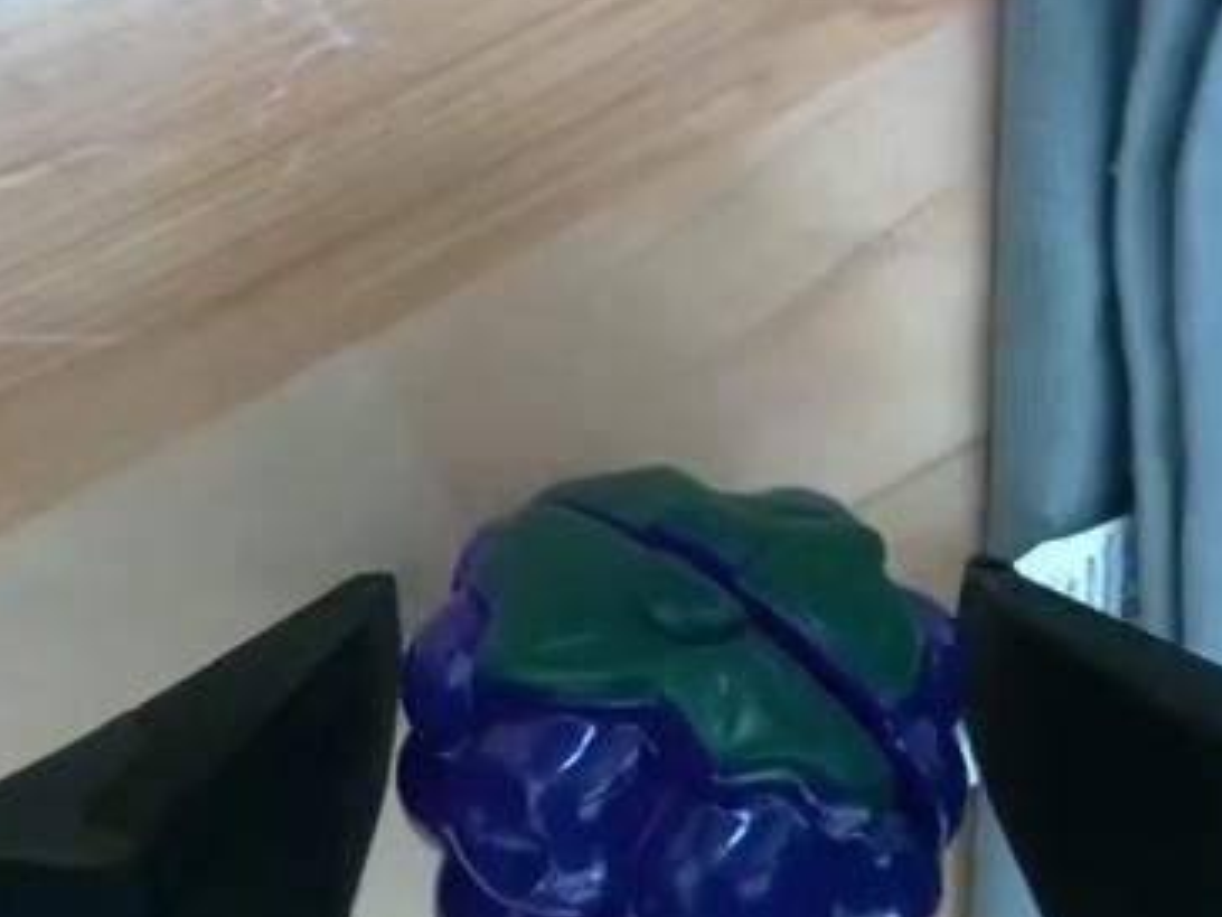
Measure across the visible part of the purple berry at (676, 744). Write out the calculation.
Real size ≈ 4.7 cm
Edge pixels: (404, 744), (961, 744)
Apparent size = 961 - 404 = 557 px
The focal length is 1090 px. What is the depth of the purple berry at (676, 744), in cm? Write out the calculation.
Depth = focal length · real size / apparent size = 1090 · 4.7 / 557 = 9.2 cm
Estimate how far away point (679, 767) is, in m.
0.08
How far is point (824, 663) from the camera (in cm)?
8.8
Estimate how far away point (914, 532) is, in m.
0.13
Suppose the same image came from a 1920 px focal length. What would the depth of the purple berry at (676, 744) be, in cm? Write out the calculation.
Depth = focal length · real size / apparent size = 1920 · 4.7 / 557 = 16.2 cm
